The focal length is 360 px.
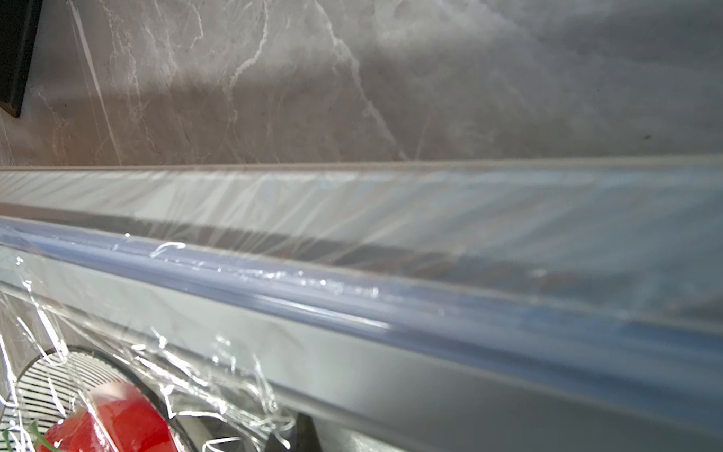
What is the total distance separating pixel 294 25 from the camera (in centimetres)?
14.7

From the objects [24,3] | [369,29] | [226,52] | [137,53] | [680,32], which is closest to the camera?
[680,32]

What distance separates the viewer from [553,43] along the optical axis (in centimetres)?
11.7

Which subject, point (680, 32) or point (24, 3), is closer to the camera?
point (680, 32)

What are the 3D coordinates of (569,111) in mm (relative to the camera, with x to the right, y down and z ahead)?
(57, -30, 116)

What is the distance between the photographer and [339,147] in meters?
0.139

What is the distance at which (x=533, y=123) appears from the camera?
0.119 metres

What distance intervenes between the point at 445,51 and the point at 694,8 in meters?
0.058

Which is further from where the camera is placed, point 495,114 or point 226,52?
point 226,52

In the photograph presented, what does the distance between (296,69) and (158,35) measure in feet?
0.309

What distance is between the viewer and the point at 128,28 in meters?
0.185

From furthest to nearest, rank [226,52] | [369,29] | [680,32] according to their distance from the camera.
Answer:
[226,52] → [369,29] → [680,32]

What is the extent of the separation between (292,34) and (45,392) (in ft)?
0.693

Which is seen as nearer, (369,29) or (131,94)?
(369,29)

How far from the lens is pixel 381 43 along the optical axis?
0.135 metres

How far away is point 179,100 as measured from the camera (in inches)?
6.70

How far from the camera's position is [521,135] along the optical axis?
0.392 feet

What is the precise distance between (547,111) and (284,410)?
4.26 inches

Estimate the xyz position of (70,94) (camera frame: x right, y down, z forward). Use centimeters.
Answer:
(-19.4, -8.3, 20.6)

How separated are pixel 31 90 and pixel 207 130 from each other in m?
0.189

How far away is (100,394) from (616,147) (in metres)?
0.208

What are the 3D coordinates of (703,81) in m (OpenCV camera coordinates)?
(0.082, -0.033, 0.107)

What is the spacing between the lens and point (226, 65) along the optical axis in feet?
0.524
